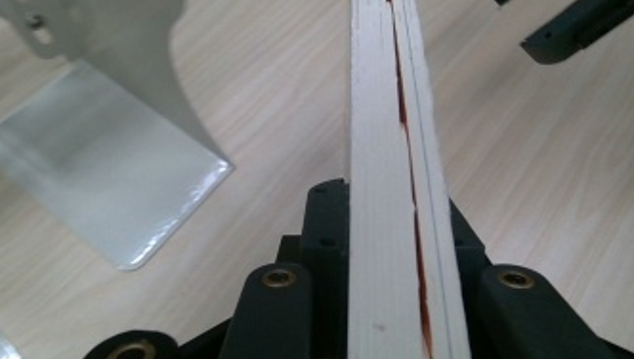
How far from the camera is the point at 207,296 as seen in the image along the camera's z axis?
0.728 feet

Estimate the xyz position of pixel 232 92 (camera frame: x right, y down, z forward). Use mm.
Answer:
(-56, -58, 283)

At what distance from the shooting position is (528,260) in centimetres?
23.3

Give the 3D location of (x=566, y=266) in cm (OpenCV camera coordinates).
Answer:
(14.6, 5.1, 23.2)

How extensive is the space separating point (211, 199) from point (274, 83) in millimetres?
93

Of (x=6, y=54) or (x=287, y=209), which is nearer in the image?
(x=287, y=209)

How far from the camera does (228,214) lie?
0.798 feet

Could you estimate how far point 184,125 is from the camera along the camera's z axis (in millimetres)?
258

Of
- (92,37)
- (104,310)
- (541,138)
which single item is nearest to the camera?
(104,310)

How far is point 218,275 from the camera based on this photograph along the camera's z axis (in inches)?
8.94

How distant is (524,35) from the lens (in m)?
0.313

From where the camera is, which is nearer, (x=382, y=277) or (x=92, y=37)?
(x=382, y=277)

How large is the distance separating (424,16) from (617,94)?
0.152 m

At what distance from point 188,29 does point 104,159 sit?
0.374ft

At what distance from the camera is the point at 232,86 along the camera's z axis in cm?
28.5

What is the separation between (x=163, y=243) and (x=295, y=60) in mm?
152

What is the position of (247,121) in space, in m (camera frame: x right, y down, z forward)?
(-0.045, -0.037, 0.273)

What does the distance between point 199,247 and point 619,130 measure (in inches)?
11.28

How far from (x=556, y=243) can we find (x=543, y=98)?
108 millimetres

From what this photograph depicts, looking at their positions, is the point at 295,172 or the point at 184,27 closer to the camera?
the point at 295,172

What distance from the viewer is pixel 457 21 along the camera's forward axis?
1.043 ft

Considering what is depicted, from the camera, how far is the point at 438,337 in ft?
0.205

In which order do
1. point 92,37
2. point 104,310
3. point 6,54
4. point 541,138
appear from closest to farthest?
point 104,310
point 92,37
point 541,138
point 6,54
